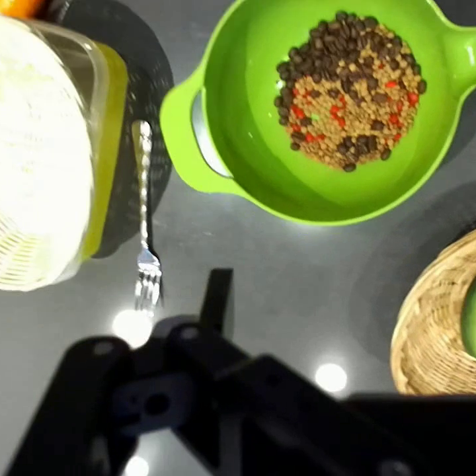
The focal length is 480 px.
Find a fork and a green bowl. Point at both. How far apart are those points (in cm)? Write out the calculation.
Fork: at (148, 285), depth ~ 51.7 cm
Green bowl: at (313, 194), depth ~ 42.0 cm
Gap across the image ~ 19.0 cm
Depth gap = 51.7 - 42.0 = 9.7 cm
Distance = sqrt(gap across the image**2 + depth gap**2) = sqrt(19.0**2 + 9.7**2) = 21.3 cm
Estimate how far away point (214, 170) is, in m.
0.416
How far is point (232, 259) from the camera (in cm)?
49.4
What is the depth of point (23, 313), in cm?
57.5
